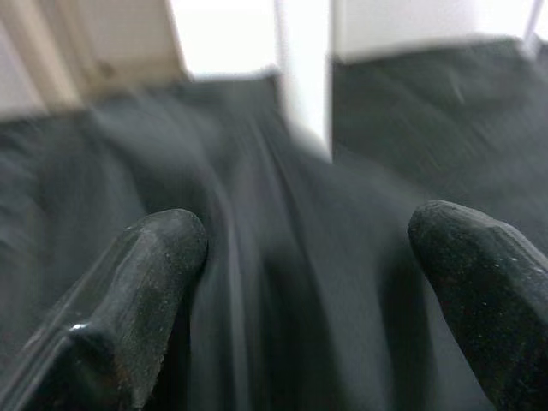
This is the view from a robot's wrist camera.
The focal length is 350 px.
[request] Depth of point column 233, row 236 from the viewer?
[reply] Approx. 0.111 m.
[request] Is point column 396, row 280 nearer to the camera than point column 150, row 276, or the other way round?
[reply] Point column 150, row 276.
[request] Please tell me the depth of point column 323, row 278 as seen from the camera.
[reply] Approx. 0.102 m.
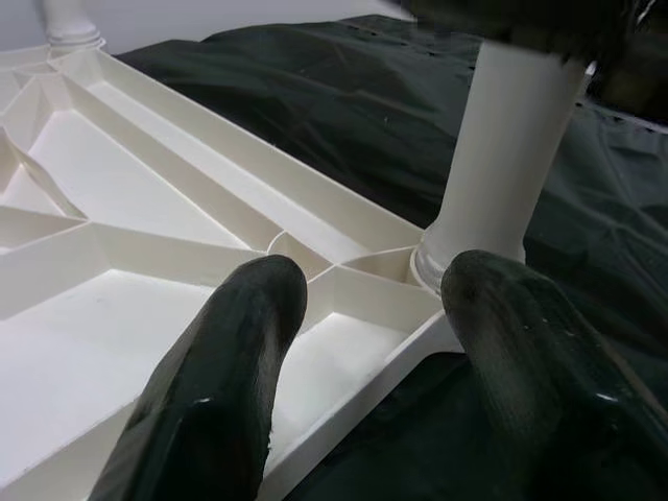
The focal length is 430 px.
[request] Depth of point column 363, row 445 from the viewer?
[reply] Approx. 0.163 m.
[request] Is point column 511, row 422 nearer to the camera than point column 246, row 185, or the other way round?
[reply] Point column 511, row 422.
[request] Please tell me the depth of point column 363, row 52 as seen from the camera.
[reply] Approx. 0.549 m.
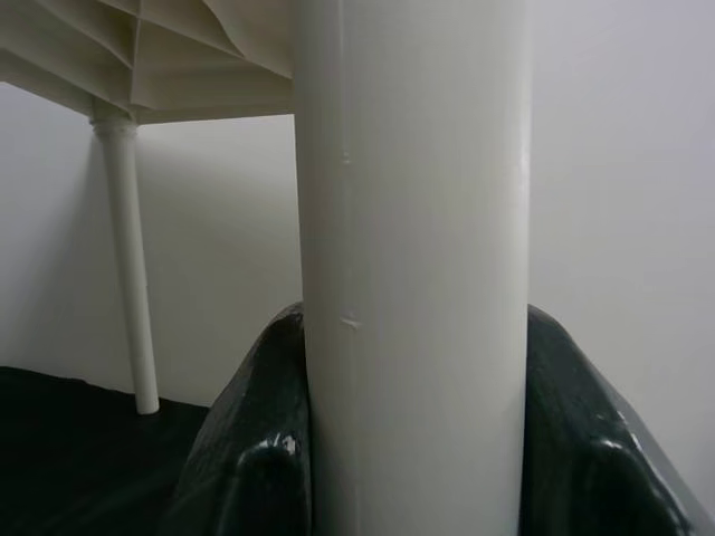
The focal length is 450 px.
[request] Depth of point column 343, row 292 from the viewer?
[reply] Approx. 0.062 m.
[request] Please tell me the depth of point column 332, row 298 as seen from the camera.
[reply] Approx. 0.063 m.
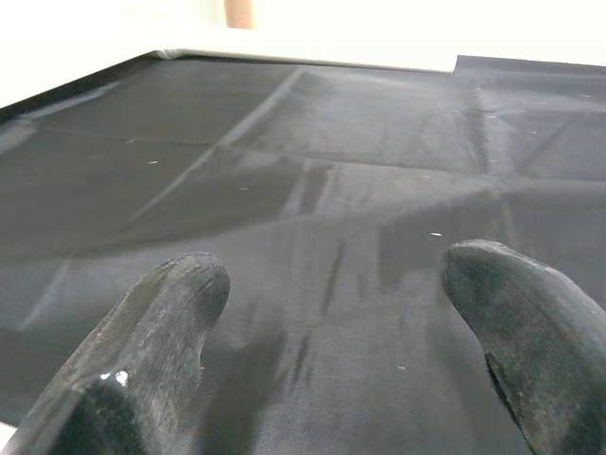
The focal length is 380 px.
[request] Depth of point column 288, row 322 from the viewer?
[reply] Approx. 0.165 m.
[request] Please tell me the depth of point column 63, row 185 as seen from the camera.
[reply] Approx. 0.249 m.
